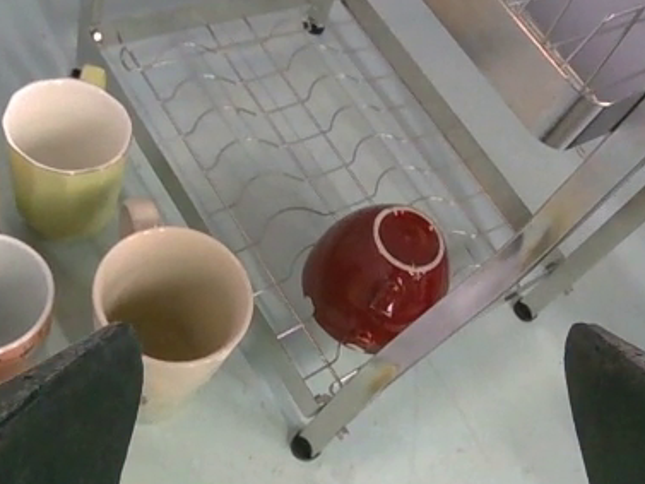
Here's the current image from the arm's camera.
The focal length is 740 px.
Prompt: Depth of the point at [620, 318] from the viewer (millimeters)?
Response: 739mm

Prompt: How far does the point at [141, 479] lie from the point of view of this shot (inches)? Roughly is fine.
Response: 20in

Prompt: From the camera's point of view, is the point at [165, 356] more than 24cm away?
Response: Yes

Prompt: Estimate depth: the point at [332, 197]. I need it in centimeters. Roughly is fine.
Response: 69cm

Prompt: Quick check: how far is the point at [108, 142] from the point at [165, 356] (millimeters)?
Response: 158mm

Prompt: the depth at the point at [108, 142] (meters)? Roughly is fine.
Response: 0.53m

